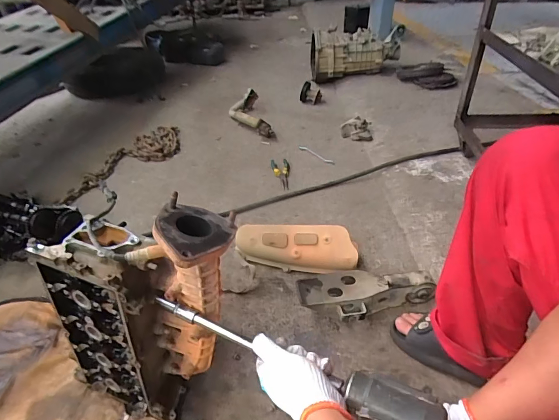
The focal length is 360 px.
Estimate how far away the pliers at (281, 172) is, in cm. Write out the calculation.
Edges: (283, 158), (285, 190)
True span across the view ≈ 11.7 cm
Span in the image = sqrt((285 - 283)^2 + (190 - 158)^2) = 32 px
Distance = focal length * true span / span in the image = 360 * 11.7 / 32 = 131.6 cm
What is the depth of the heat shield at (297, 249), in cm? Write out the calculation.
Edges: (235, 247), (358, 249)
True span across the view ≈ 32.3 cm
Span in the image = sqrt((358 - 235)^2 + (249 - 247)^2) = 123 px
Distance = focal length * true span / span in the image = 360 * 32.3 / 123 = 94.5 cm
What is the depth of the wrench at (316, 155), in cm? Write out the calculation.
Edges: (298, 146), (334, 164)
True span across the view ≈ 16.0 cm
Span in the image = sqrt((334 - 298)^2 + (164 - 146)^2) = 40 px
Distance = focal length * true span / span in the image = 360 * 16.0 / 40 = 144.0 cm
